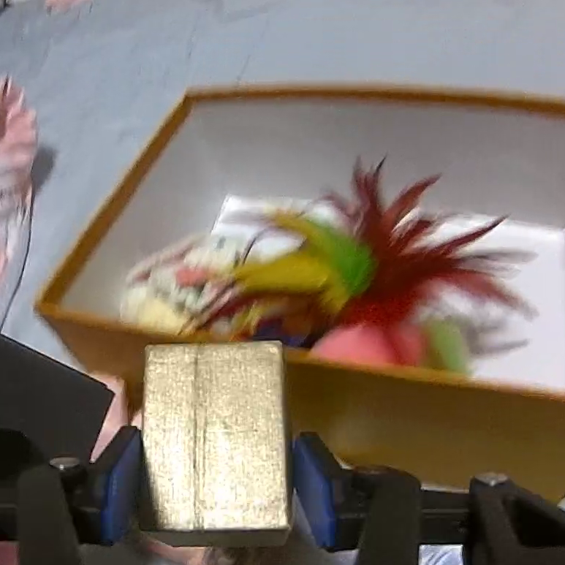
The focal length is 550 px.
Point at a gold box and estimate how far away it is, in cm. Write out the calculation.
Pixel: (215, 435)
Edge pixels: (214, 343), (218, 546)
Apparent size = sqrt((218 - 214)^2 + (546 - 343)^2) = 203 px
True size: about 5.3 cm
Distance = focal length * true size / apparent size = 550 * 5.3 / 203 = 14.4 cm
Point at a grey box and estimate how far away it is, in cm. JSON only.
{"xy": [11, 384], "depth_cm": 19.4}
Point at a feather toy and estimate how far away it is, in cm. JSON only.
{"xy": [376, 267], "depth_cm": 29.3}
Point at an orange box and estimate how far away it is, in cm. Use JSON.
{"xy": [449, 428], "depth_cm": 23.0}
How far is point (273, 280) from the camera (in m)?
0.29
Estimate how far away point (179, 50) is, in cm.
74.0
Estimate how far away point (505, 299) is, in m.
0.29
